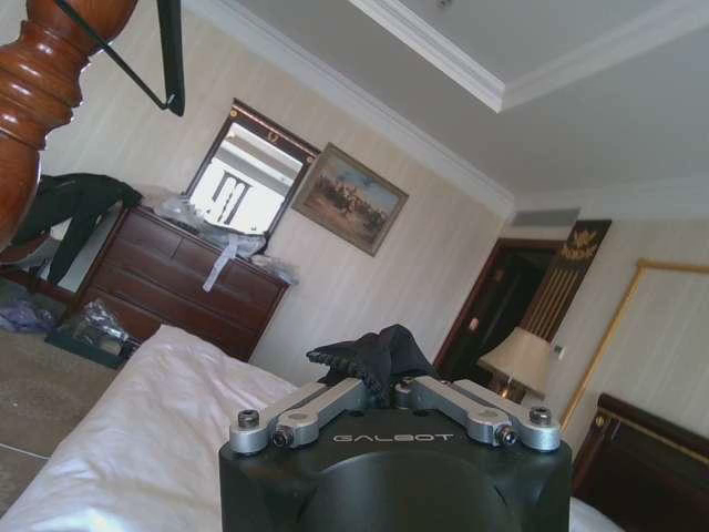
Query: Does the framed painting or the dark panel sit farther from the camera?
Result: the framed painting
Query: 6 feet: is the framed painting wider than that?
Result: no
